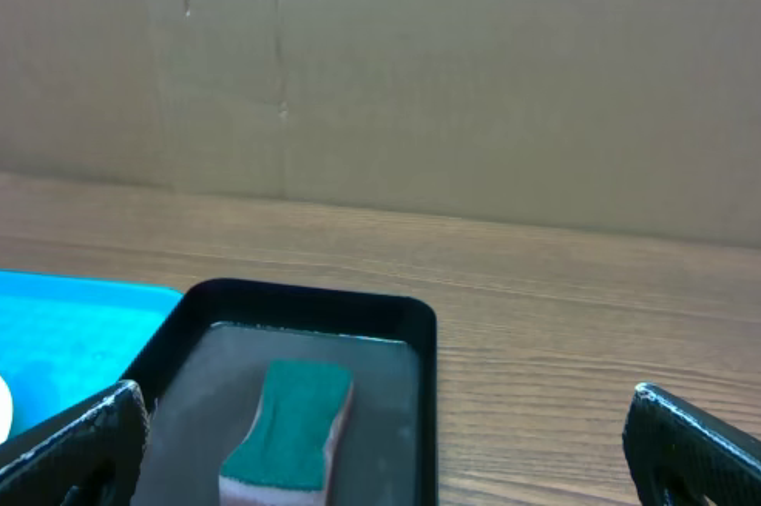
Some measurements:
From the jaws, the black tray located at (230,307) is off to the left as seen in the photo.
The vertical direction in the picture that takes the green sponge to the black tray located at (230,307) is up.
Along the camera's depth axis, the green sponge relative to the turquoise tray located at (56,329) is closer.
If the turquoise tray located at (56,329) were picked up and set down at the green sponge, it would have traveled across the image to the right.
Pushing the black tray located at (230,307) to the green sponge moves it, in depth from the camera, closer
